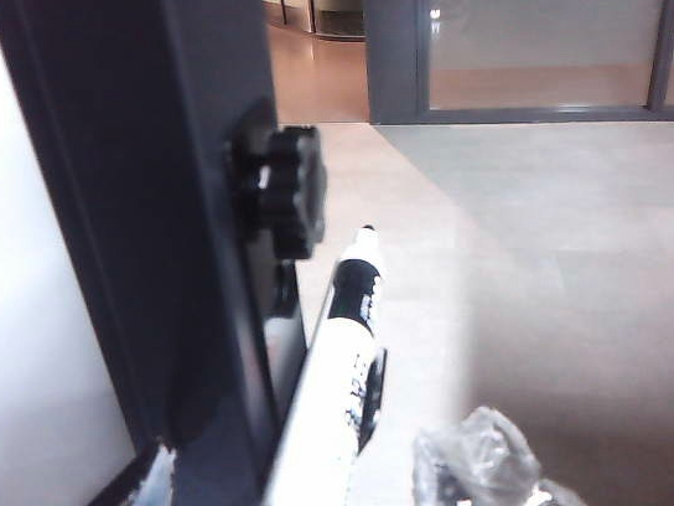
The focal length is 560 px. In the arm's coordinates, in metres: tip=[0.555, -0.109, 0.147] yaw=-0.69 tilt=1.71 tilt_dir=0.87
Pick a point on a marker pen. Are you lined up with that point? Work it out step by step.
Marker pen: pixel (343, 359)
Spot straight below the gripper: (297, 464)
Gap right in the picture ≈ 0.007 m
Gap up in the picture ≈ 0.025 m
Picture right, in the arm's axes = (cos(yaw), sin(yaw)) = (cos(-0.69), sin(-0.69)) = (0.771, -0.637)
Picture up, in the arm's axes = (-sin(yaw), cos(yaw)) = (0.637, 0.771)
Move = gap right × picture right + gap up × picture up = 0.007 × (0.771, -0.637) + 0.025 × (0.637, 0.771) = (0.021, 0.015) m
Target = tip + move = (0.555, -0.109) + (0.021, 0.015) = (0.576, -0.094) m
Distance to move = √(0.021² + 0.015²) = 0.026 m
Lined up (within 0.02 m)? 0.026 ≥ 0.02, so no
